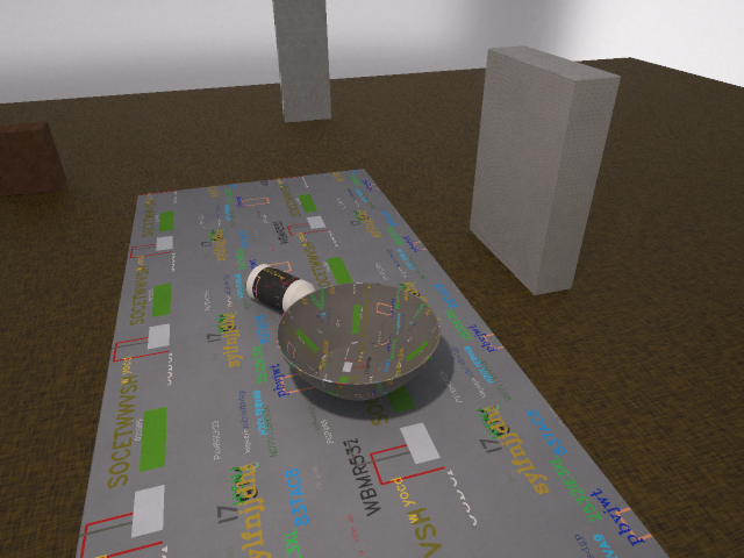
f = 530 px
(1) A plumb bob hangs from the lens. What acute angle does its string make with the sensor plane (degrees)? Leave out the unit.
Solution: 33
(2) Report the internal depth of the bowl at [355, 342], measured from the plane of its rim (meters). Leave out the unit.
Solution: 0.079
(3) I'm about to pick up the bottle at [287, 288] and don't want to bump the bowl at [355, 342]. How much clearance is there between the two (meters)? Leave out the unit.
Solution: 0.029
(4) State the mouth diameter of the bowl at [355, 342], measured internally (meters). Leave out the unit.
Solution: 0.223
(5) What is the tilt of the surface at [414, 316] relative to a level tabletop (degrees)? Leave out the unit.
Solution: 61
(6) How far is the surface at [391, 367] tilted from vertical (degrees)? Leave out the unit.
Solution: 90
